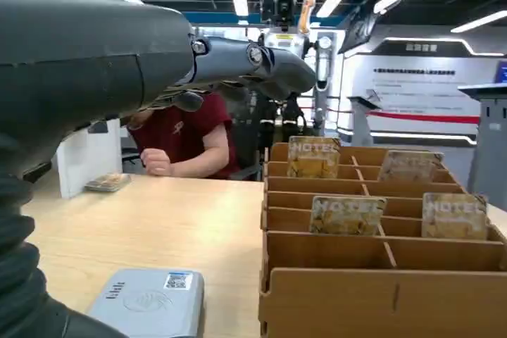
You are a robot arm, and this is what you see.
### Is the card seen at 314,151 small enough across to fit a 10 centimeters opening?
Yes

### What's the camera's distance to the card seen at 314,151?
0.316 meters

